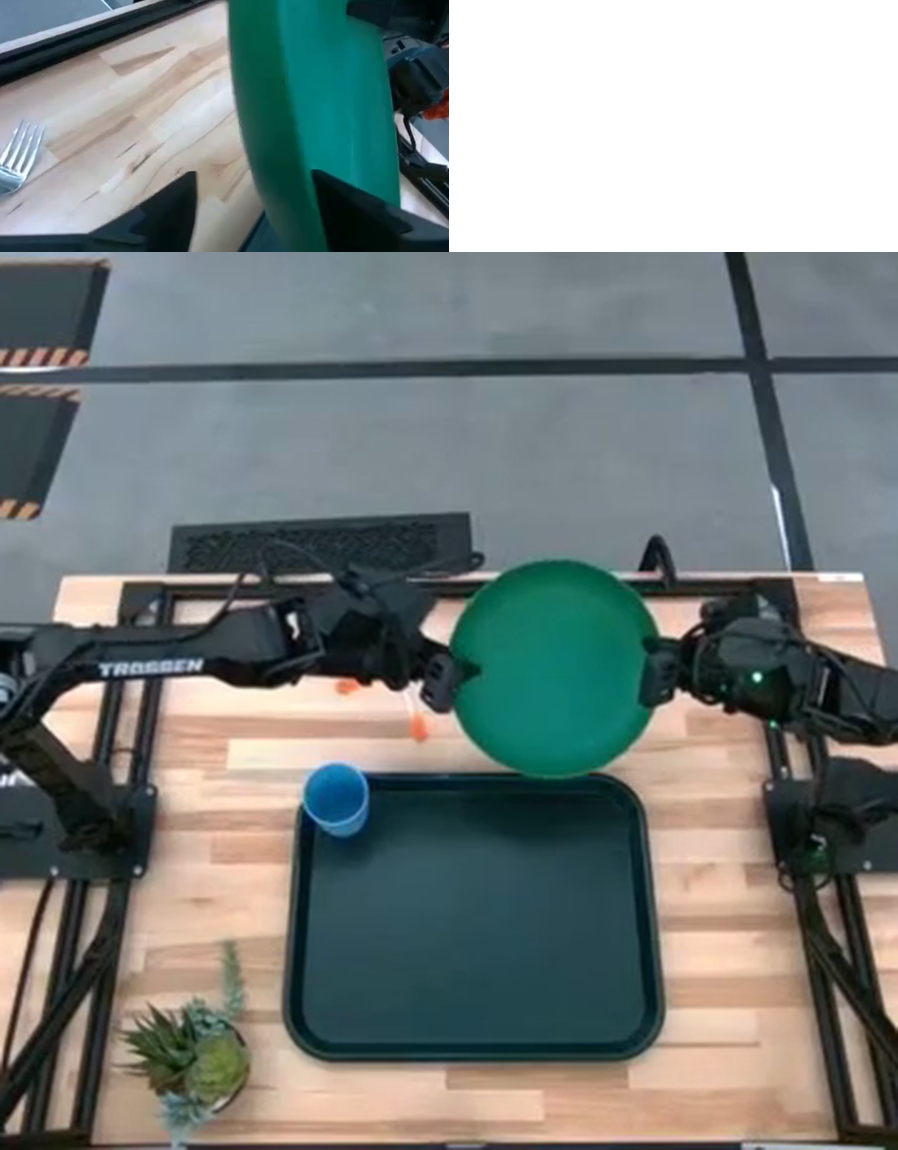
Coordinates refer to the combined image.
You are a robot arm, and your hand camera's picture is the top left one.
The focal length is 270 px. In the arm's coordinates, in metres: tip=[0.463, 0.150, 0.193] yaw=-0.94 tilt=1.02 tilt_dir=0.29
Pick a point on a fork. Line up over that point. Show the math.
Fork: at (12, 170)
Going straight down, the gripper lands at: (252, 182)
Error right in the picture ≈ -0.126 m
Error up in the picture ≈ 0.058 m
Picture right, in the arm's axes = (cos(yaw), sin(yaw)) = (cos(-0.94), sin(-0.94)) = (0.590, -0.808)
Picture up, in the arm's axes = (-sin(yaw), cos(yaw)) = (0.808, 0.590)
Move = error right × picture right + error up × picture up = -0.126 × (0.590, -0.808) + 0.058 × (0.808, 0.590) = (-0.027, 0.136) m
New position = tip + move = (0.463, 0.150) + (-0.027, 0.136) = (0.436, 0.286) m
Distance to move = √((-0.027)² + 0.136²) = 0.139 m
Lined up to begin with (within 0.02 m)? 0.139 ≥ 0.02, so no
